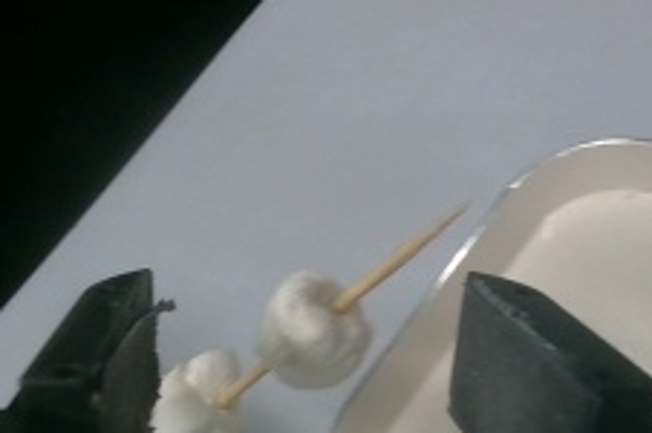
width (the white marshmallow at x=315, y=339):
0.020 m
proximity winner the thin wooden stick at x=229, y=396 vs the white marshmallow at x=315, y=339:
the white marshmallow
